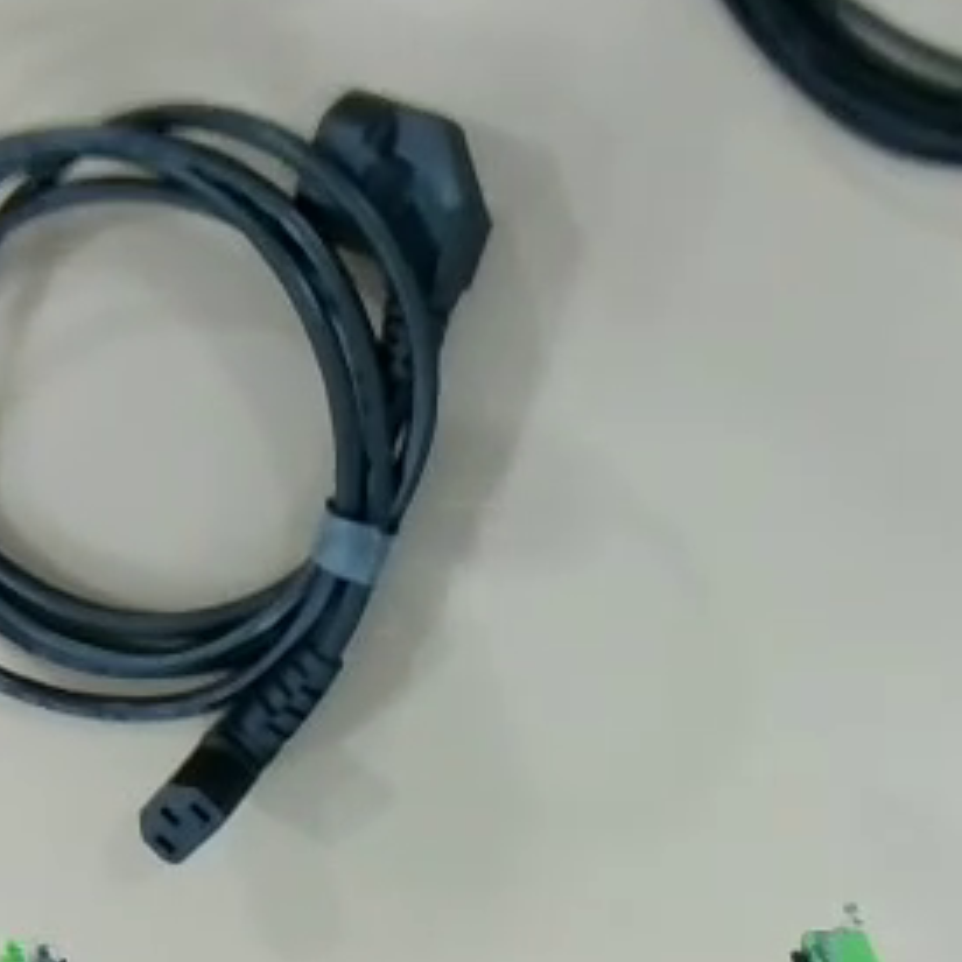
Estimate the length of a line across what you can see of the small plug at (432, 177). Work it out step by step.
Actual span ~ 2.3 cm
Endpoints: (382, 214), (467, 152)
Apparent span = sqrt((467 - 382)**2 + (214 - 152)**2) = 105 px
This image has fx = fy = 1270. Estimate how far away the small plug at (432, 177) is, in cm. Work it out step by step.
Distance = focal length * actual span / apparent span = 1270 * 2.3 / 105 = 27.8 cm
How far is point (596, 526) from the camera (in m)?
0.29
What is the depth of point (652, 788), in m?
0.30
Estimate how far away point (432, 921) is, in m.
0.32
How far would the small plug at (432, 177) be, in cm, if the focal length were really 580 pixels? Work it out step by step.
Distance = focal length * actual span / apparent span = 580 * 2.3 / 105 = 12.7 cm
